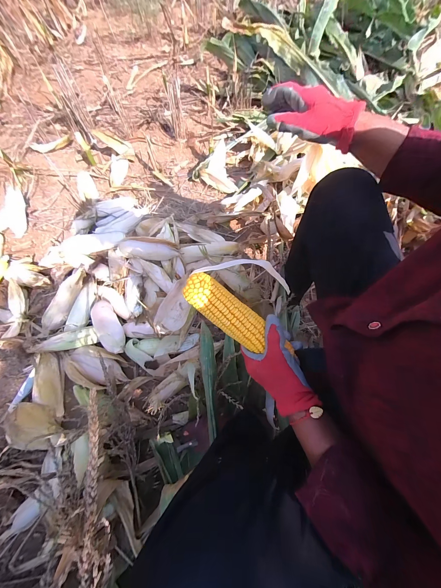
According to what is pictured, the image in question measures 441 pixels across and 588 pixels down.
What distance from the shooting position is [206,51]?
159.2cm

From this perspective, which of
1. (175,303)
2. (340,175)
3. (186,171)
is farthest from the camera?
(186,171)

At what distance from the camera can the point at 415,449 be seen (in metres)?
0.166

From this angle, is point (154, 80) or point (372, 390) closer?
point (372, 390)

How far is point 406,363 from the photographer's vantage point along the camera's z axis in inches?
7.59

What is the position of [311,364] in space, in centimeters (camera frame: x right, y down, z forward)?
(13.4, 10.3, 33.0)

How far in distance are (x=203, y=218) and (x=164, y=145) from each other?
71.6cm

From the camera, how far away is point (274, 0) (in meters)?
1.768

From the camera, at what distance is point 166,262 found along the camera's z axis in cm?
78.1

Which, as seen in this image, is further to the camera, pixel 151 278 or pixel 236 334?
pixel 151 278

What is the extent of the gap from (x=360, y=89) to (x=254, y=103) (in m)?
0.583

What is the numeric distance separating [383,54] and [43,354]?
2.178m

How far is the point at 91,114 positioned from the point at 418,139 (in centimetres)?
195.4

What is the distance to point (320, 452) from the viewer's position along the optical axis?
0.271m

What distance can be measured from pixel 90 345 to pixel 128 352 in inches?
5.45

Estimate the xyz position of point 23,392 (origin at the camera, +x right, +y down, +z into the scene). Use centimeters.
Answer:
(-59.6, 29.9, 68.0)

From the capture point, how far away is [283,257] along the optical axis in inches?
26.23

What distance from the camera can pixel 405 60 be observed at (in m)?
1.187

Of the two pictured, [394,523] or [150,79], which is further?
[150,79]

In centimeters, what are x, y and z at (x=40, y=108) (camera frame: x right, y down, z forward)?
(-129.3, -132.7, 161.2)

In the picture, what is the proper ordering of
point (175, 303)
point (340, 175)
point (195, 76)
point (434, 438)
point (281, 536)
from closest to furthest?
point (434, 438) → point (281, 536) → point (340, 175) → point (175, 303) → point (195, 76)

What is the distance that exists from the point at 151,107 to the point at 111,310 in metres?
1.502

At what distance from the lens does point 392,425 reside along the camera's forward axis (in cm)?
19.1
